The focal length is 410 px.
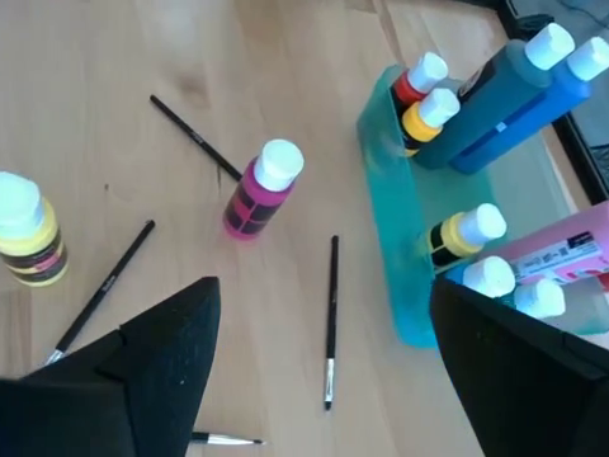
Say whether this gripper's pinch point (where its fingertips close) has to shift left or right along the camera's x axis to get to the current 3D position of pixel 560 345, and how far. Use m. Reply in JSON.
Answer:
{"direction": "right", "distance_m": 0.037}

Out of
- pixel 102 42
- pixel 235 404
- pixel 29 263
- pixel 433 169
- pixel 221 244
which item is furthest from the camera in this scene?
pixel 433 169

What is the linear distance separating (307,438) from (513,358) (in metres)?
0.25

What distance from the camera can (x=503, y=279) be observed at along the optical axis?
0.926 ft

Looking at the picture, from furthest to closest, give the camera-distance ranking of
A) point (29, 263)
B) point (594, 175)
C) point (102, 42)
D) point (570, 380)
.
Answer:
point (594, 175)
point (102, 42)
point (29, 263)
point (570, 380)

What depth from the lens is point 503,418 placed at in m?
0.08

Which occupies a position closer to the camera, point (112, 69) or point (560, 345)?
point (560, 345)

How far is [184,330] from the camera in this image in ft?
0.26

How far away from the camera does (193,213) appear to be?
1.056 ft

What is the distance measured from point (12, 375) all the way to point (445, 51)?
1.880 ft

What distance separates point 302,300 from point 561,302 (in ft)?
0.61

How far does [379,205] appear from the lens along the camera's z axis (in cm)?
38.3

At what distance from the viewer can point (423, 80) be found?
35.1cm

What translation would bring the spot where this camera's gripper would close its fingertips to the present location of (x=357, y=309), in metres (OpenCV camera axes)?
(0.037, 0.050, 0.237)

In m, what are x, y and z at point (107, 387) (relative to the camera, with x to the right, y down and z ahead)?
(-0.026, 0.021, 0.054)

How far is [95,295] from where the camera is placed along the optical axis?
0.882 ft

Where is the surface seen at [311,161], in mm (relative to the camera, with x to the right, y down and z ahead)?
(6, -63, 388)

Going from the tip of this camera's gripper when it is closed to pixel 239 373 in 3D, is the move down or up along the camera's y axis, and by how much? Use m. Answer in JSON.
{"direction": "down", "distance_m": 0.085}

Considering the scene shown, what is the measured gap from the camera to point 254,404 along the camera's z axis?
28.6cm

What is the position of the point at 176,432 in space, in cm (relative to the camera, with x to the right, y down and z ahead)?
(-2.4, 3.8, 7.7)

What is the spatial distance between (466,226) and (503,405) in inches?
9.80

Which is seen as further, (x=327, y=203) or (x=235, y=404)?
(x=327, y=203)

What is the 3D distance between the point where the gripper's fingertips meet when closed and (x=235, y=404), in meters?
0.21

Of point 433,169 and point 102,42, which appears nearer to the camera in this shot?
point 102,42

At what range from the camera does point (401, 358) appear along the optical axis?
34.5 cm

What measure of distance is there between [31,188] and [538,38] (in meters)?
0.36

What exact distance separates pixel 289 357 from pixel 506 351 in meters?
0.25
